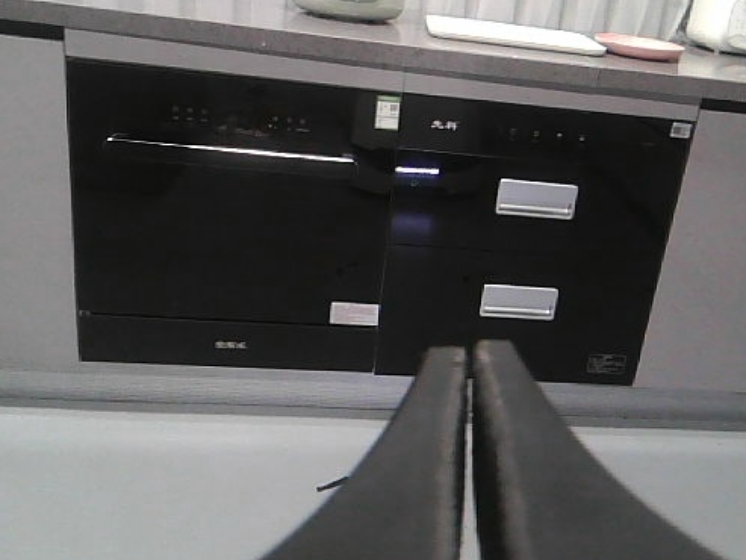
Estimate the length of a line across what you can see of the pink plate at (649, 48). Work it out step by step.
Physical span ≈ 17.3 cm
Opposite edges: (599, 41), (681, 53)
Apparent span = √((681 − 599)² + (53 − 41)²) = 83 px
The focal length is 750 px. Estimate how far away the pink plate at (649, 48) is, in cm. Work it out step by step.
Distance from the camera = focal length × physical span ÷ apparent span = 750 × 17.3 ÷ 83 = 156.3 cm
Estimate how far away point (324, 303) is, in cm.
153.4
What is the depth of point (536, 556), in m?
0.064
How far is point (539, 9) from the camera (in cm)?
199.7
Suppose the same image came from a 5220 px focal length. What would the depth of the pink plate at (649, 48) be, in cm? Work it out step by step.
Distance from the camera = focal length × physical span ÷ apparent span = 5220 × 17.3 ÷ 83 = 1088.0 cm
